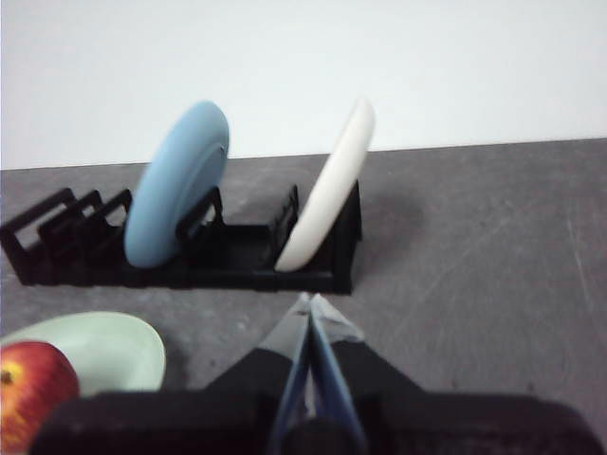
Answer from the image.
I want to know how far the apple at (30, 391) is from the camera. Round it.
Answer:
28 cm.
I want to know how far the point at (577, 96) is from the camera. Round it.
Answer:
68 cm.
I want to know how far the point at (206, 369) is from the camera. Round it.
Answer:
36 cm.
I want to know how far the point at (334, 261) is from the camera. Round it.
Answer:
41 cm.
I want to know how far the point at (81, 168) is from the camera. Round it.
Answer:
89 cm.
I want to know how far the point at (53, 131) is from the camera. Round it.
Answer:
87 cm.
